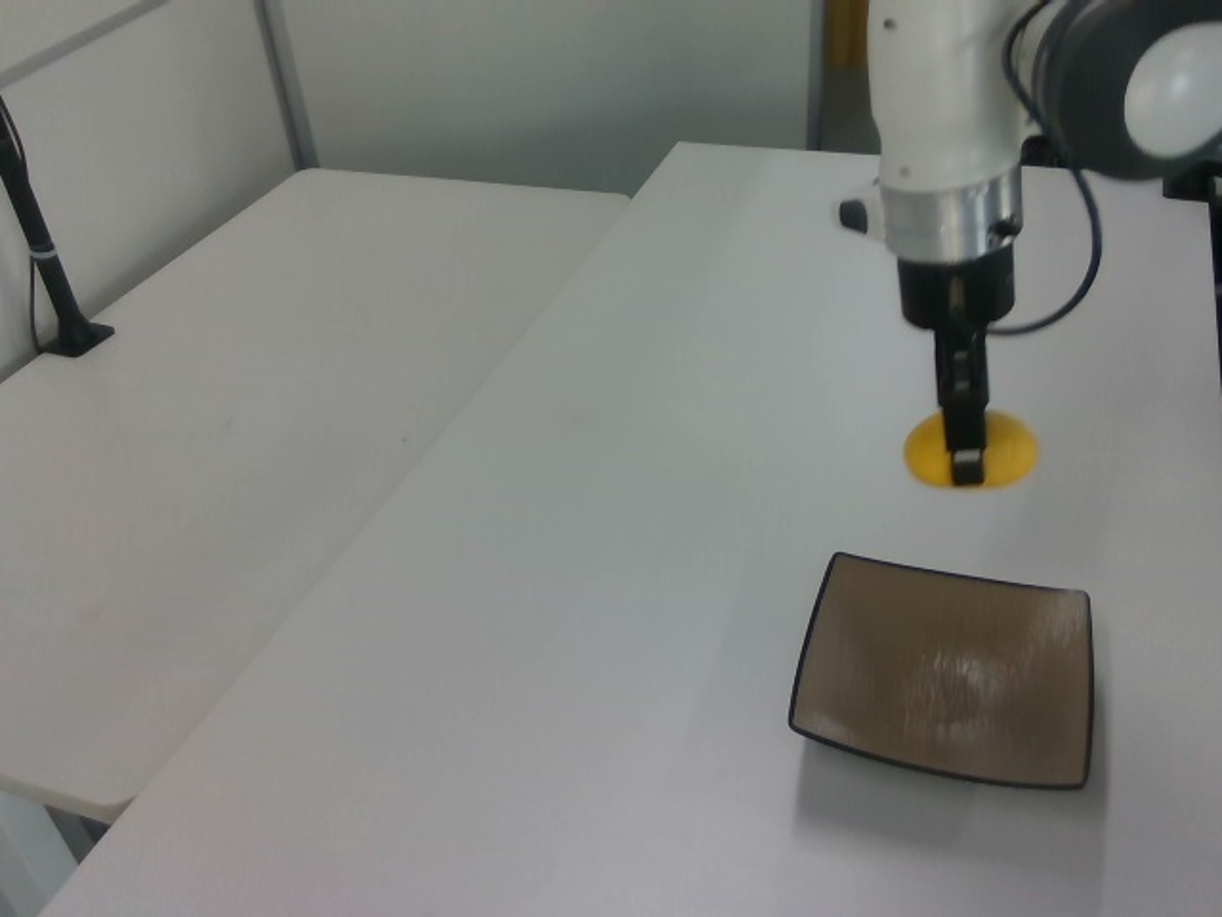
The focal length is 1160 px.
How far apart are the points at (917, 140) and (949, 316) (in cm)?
12.3
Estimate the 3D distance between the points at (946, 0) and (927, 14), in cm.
1.2
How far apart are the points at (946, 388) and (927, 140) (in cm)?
16.3
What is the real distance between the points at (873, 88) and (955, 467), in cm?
27.6
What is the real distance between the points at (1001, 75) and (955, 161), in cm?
5.5
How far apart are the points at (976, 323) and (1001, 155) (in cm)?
11.2
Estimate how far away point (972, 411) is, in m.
0.78
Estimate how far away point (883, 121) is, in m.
0.73
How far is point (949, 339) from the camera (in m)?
0.78
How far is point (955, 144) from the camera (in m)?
0.71
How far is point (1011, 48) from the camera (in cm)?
69.7
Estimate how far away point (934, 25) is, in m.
0.67
